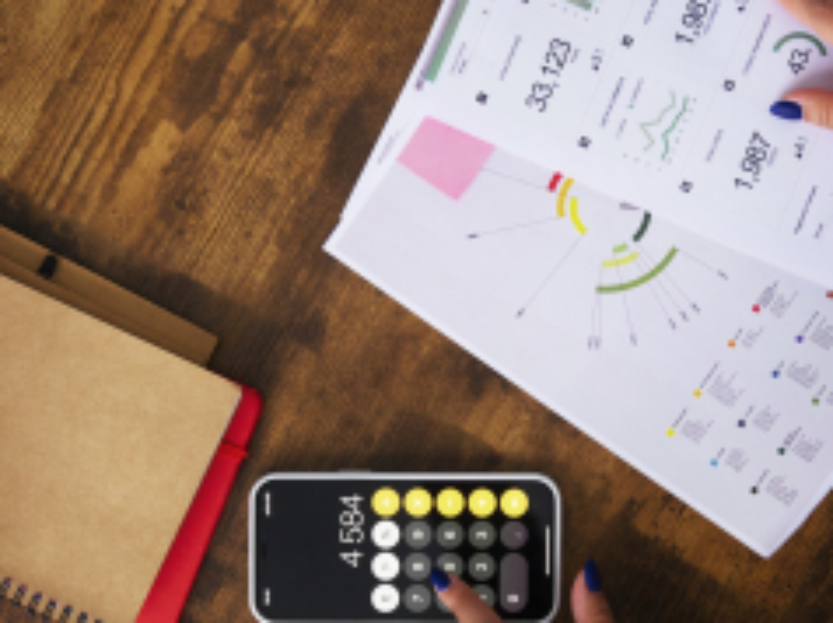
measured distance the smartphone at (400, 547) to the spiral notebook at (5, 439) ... 188mm
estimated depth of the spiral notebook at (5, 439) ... 467mm
